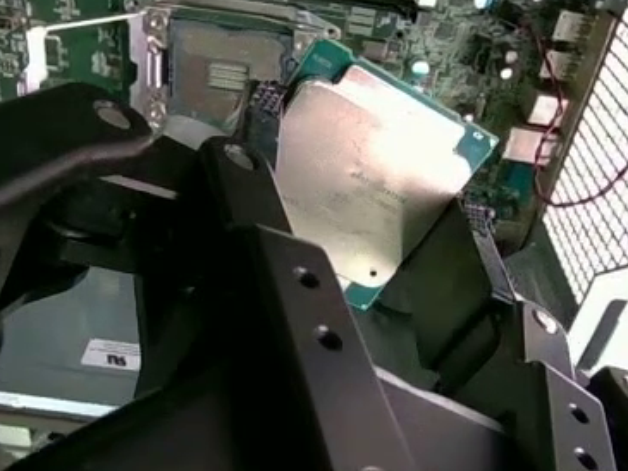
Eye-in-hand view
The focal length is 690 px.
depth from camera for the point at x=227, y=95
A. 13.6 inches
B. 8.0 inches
A
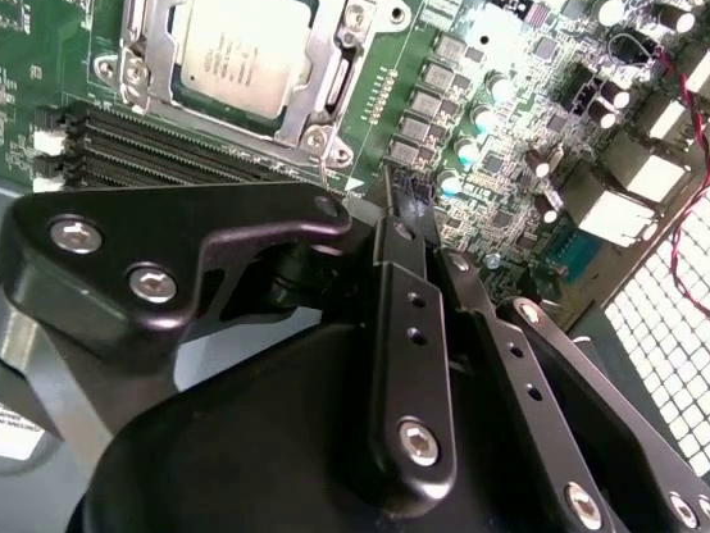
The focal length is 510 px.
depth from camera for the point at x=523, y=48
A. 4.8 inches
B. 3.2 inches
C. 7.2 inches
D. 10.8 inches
C
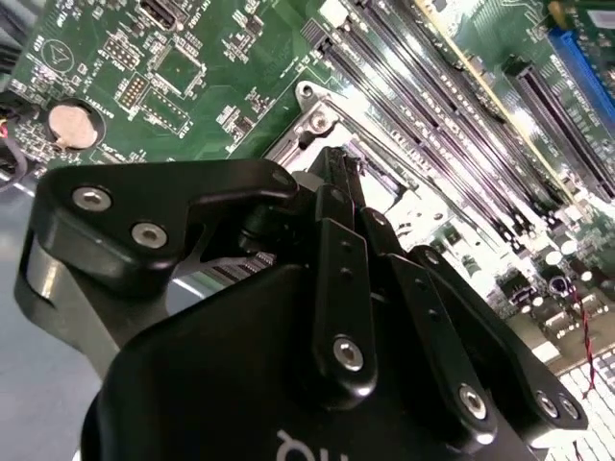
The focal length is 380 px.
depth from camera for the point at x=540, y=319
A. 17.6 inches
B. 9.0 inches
B
